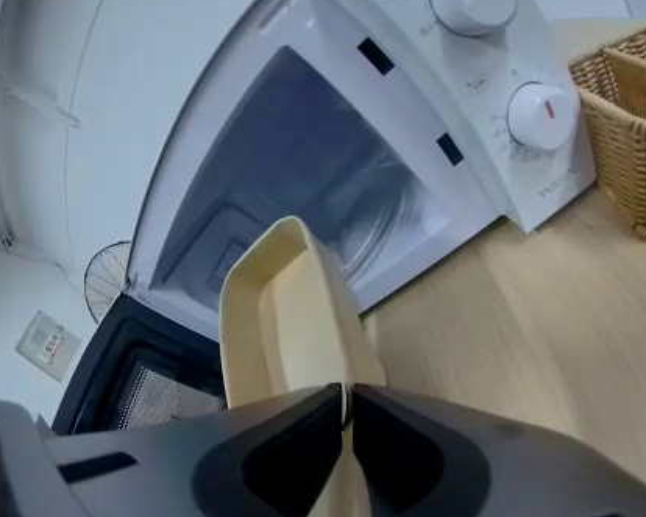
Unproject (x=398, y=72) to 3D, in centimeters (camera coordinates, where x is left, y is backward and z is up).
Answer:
(-4.5, -12.4, 11.8)

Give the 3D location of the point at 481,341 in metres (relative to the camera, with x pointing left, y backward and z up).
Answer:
(-0.124, -0.155, -0.064)

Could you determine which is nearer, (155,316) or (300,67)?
(300,67)

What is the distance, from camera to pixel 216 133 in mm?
152

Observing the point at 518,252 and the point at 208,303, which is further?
the point at 208,303

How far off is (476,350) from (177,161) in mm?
274

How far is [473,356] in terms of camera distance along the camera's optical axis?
153 millimetres

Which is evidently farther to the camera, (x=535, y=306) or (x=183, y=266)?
(x=183, y=266)

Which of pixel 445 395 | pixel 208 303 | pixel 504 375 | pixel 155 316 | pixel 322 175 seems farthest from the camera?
pixel 322 175

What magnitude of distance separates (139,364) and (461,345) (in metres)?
0.34

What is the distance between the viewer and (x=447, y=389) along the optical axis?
15.5 centimetres

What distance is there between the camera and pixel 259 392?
17.4 cm

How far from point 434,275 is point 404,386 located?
4.59 inches

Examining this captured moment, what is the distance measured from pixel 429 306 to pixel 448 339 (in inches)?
1.64

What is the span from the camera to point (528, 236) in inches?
6.47

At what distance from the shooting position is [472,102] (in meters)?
0.11

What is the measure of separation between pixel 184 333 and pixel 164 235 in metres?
0.13

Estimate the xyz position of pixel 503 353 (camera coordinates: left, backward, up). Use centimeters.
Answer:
(-13.1, -13.6, -6.9)

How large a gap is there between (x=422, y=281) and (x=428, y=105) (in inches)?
6.73

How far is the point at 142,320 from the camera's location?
9.53 inches

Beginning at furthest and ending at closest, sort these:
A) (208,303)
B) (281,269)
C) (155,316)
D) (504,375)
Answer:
(208,303) → (155,316) → (281,269) → (504,375)

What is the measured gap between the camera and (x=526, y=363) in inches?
4.66

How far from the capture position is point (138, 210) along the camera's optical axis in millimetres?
186
